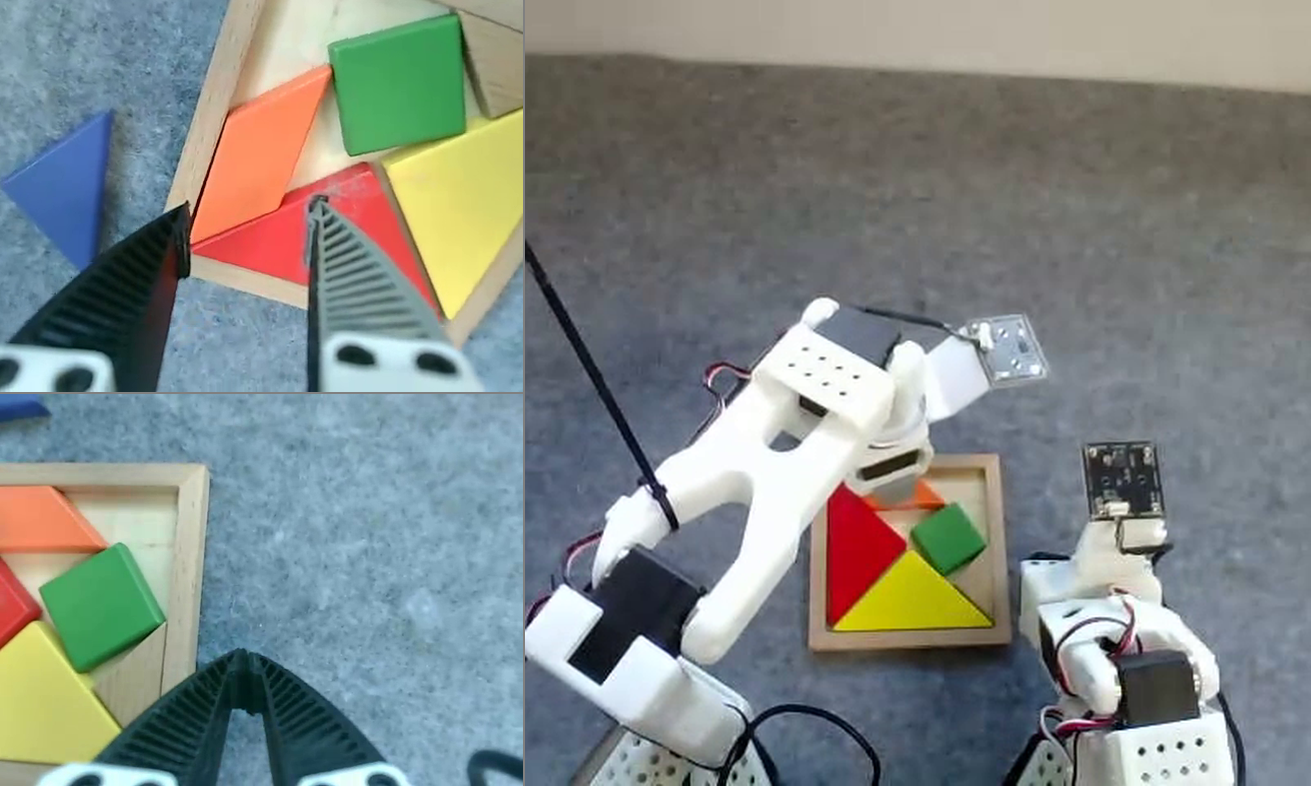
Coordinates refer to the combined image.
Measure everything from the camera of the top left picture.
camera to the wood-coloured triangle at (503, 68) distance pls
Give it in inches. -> approx. 5.2 inches
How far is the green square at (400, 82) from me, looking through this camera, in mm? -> approx. 133 millimeters
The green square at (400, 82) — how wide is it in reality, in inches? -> approx. 1.4 inches
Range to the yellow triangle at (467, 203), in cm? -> approx. 14.6 centimeters
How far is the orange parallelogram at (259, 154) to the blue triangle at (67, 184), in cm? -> approx. 6.4 centimeters
